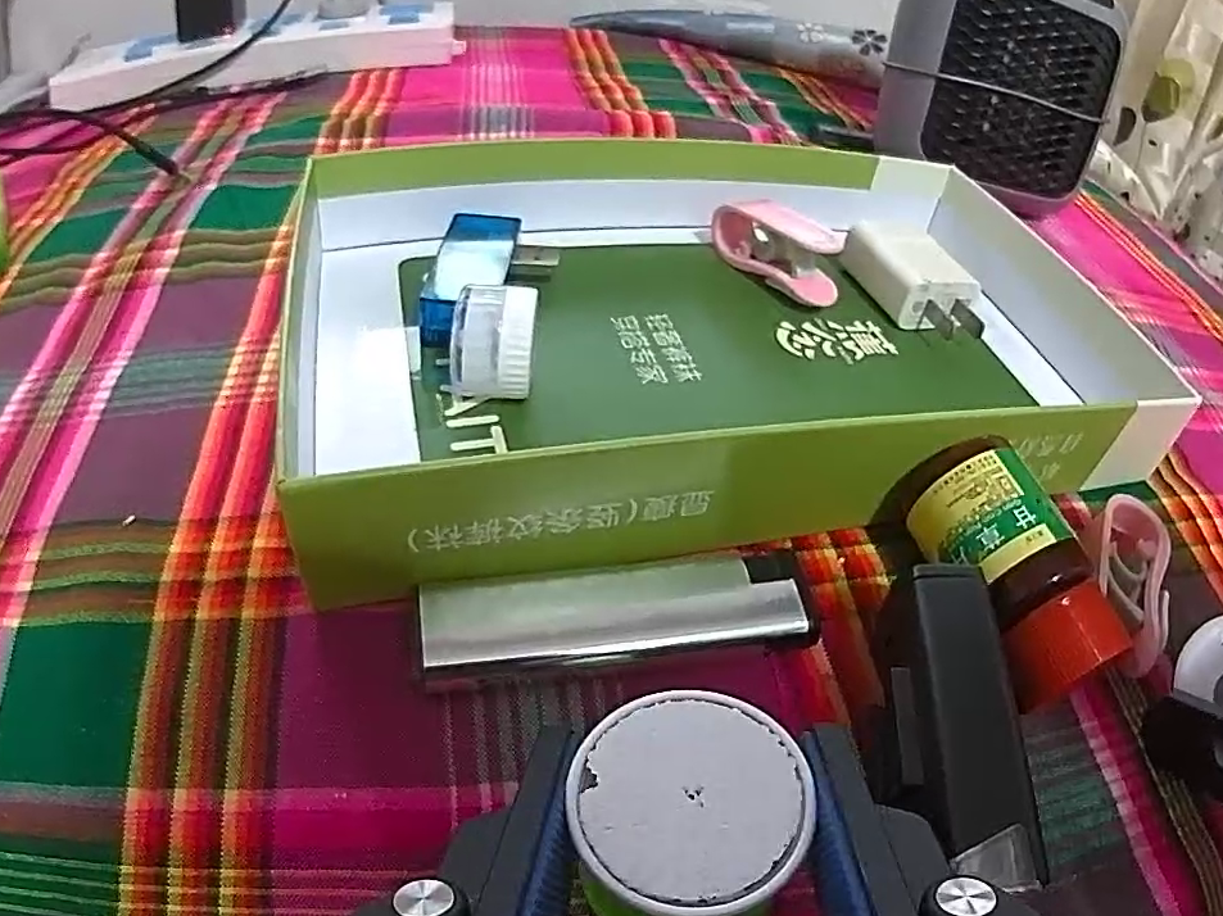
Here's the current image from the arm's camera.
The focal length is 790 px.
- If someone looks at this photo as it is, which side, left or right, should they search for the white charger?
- Right
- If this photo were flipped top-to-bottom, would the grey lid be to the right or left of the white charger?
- Left
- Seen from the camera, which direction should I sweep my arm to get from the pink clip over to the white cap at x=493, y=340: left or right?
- Left
